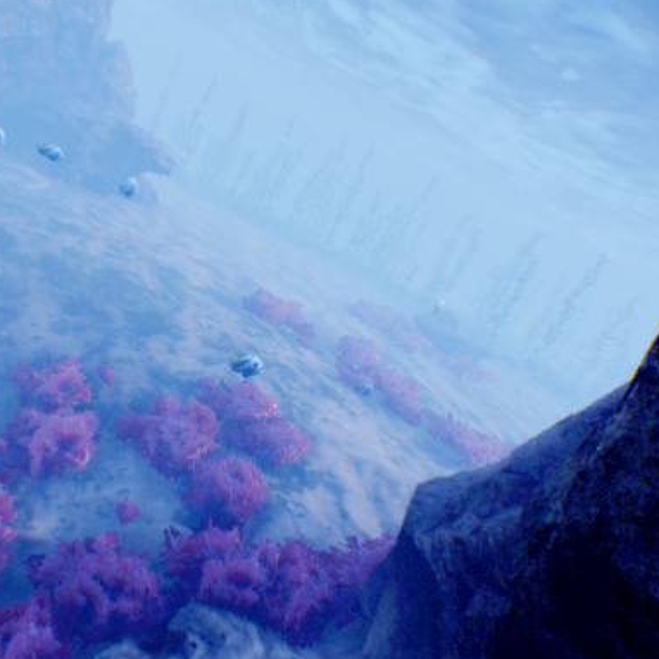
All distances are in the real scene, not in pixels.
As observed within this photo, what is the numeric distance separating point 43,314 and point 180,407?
388cm

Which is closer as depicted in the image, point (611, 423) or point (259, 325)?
point (611, 423)

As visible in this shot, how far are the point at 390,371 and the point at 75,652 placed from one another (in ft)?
38.4

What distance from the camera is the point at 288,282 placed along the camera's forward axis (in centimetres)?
2505

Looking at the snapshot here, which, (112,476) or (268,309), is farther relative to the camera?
(268,309)

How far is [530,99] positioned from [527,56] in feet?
17.8

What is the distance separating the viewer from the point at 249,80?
75.0 meters

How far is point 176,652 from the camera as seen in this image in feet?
16.5

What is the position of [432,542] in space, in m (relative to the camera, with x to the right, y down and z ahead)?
(0.86, 1.88, 5.02)

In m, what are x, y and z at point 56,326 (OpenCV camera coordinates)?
(-5.68, -0.05, 10.70)

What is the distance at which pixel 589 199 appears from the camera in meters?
46.3

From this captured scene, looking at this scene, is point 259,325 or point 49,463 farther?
point 259,325

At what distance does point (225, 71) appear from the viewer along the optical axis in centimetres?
7865

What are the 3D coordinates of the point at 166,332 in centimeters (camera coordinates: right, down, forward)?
(-386, 7, 1244)

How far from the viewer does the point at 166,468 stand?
845 cm

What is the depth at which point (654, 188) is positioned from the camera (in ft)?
115

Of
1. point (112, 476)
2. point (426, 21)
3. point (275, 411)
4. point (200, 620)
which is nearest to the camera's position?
point (200, 620)

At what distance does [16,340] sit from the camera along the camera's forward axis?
9.81m

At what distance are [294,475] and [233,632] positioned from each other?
3.95 m

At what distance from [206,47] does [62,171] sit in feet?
172

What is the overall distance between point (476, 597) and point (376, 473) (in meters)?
7.05

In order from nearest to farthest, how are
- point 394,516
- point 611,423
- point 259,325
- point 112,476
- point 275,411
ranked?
point 611,423 < point 112,476 < point 394,516 < point 275,411 < point 259,325

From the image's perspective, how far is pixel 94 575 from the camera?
5.91 meters
